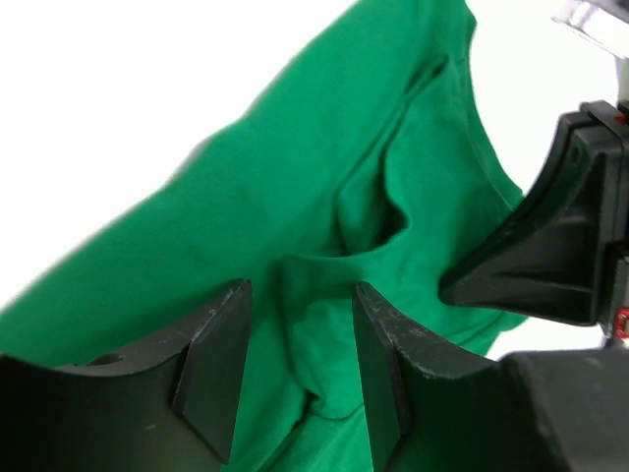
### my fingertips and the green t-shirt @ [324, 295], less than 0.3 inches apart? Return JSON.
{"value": false}

